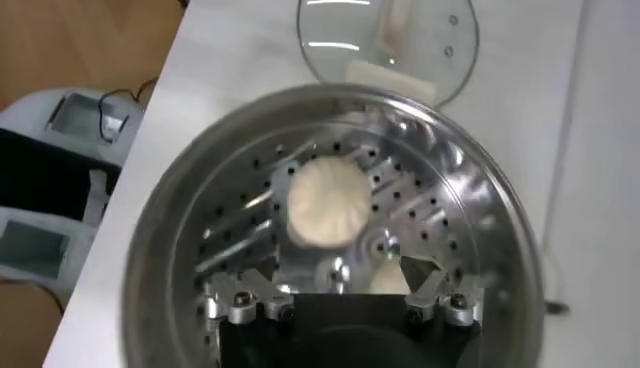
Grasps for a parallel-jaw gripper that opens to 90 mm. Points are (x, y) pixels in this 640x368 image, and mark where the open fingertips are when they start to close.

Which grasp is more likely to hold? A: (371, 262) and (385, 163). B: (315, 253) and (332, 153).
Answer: B

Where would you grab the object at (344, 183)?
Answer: [[294, 164], [361, 241]]

